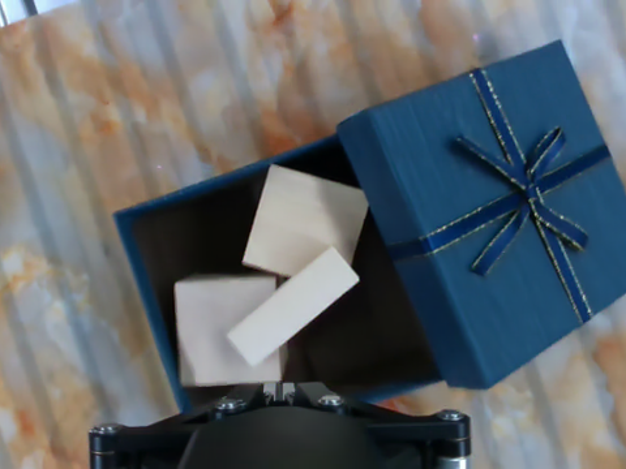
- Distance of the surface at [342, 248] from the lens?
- 0.335 meters.
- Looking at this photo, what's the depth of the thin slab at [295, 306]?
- 0.320 meters.
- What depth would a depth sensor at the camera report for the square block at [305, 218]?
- 0.335 meters.
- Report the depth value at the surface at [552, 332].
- 0.319 meters.
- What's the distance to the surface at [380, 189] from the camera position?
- 0.309 meters.
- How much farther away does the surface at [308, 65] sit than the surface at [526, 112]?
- 0.056 meters.
